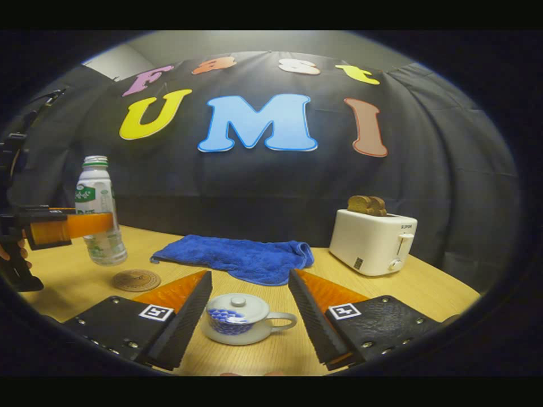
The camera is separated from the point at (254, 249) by 41.1 cm.
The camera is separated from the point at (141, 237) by 43.5 cm.
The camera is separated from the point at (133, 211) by 50.3 cm.
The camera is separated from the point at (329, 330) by 5.1 cm.
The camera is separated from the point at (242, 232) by 49.0 cm.
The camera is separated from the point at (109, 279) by 15.7 cm.
